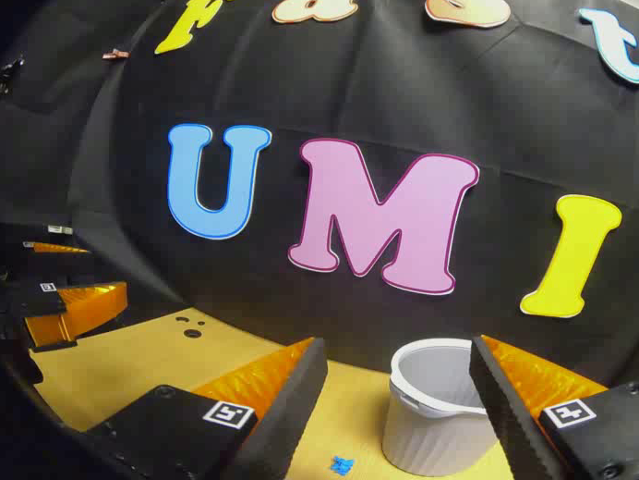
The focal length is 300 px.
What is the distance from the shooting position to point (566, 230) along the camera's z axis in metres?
0.41

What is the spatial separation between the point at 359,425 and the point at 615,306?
2.036 ft

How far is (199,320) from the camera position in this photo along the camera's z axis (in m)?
0.84

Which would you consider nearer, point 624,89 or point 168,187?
point 624,89

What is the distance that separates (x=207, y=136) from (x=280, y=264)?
394mm

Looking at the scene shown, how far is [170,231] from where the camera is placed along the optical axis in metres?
0.79

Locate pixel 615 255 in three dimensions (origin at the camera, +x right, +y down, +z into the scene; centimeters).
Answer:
(58.5, 5.8, 37.2)

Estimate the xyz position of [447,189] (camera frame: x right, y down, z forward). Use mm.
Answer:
(228, -103, 486)

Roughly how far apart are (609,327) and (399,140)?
0.69 meters

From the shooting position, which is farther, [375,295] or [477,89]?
[375,295]

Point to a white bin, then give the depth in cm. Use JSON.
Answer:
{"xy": [433, 420], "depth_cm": 26.3}

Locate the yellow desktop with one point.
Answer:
(121, 364)

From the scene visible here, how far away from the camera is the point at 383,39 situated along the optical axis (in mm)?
474

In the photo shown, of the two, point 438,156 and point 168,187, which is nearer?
point 438,156

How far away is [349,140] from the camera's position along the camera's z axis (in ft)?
1.78

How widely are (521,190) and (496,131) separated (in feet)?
0.45

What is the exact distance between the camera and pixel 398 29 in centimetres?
46.1

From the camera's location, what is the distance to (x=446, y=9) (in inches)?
16.01

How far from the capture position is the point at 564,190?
401mm
